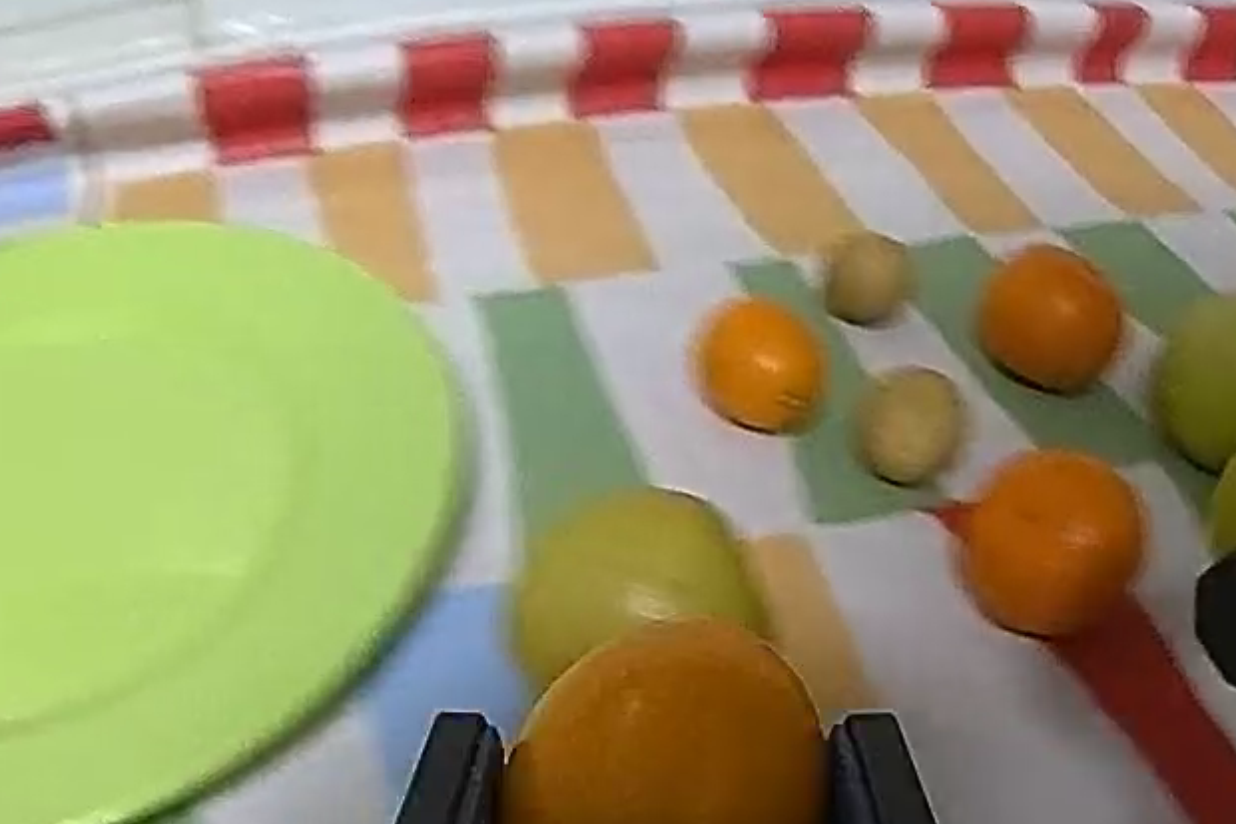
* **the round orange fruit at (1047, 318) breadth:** 0.04 meters
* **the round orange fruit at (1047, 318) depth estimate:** 0.32 meters
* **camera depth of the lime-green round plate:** 0.27 meters
